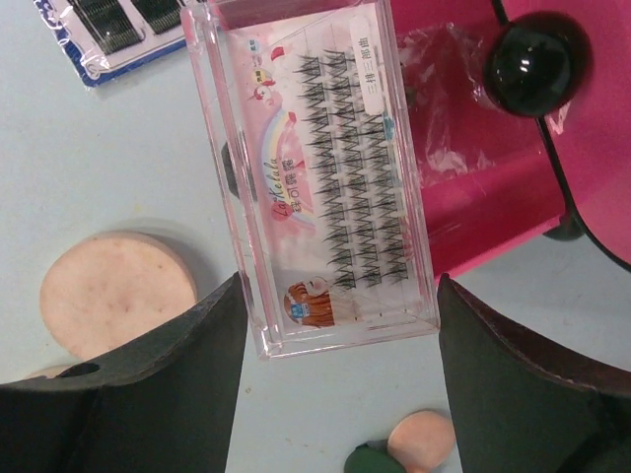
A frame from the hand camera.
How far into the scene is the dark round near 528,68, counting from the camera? 4.8 inches
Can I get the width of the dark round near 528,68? 1.0 inches
